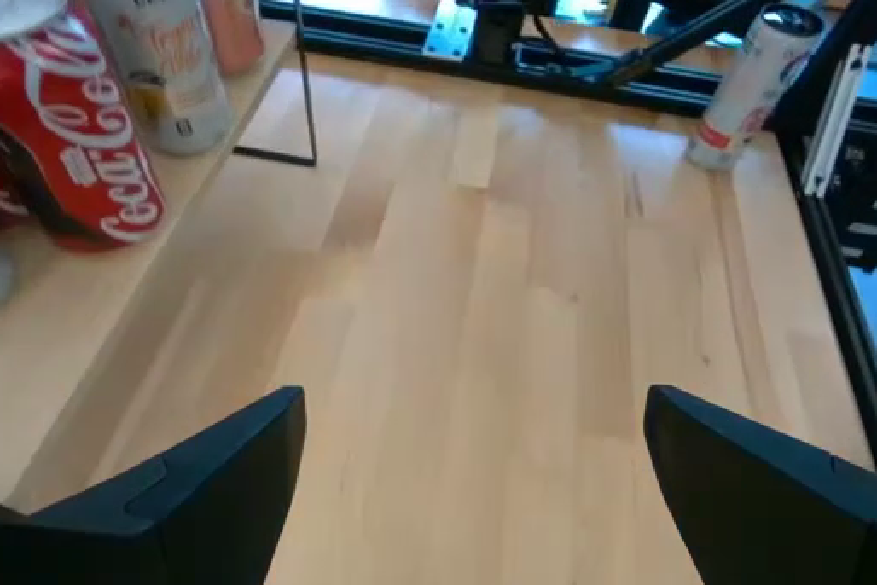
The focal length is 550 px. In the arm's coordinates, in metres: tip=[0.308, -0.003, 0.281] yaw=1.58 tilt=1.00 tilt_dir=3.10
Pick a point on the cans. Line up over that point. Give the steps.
Cans: at (55, 139)
Spot straight below the gripper: below the image
Gap right in the image ≈ -0.164 m
Gap up in the image ≈ 0.152 m
Image right, in the arm's axes = (cos(yaw), sin(yaw)) = (cos(1.58), sin(1.58)) = (-0.009, 1.000)
Image up, in the arm's axes = (-sin(yaw), cos(yaw)) = (-1.000, -0.009)
Move = gap right * image right + gap up * image up = -0.164 * (-0.009, 1.000) + 0.152 * (-1.000, -0.009) = (-0.151, -0.165) m
Target = tip + move = (0.308, -0.003) + (-0.151, -0.165) = (0.157, -0.168) m
Length of the move = sqrt((-0.151)^2 + (-0.165)^2) = 0.224 m
Lined up before moving (within 0.02 m)? 0.224 >= 0.02, so no
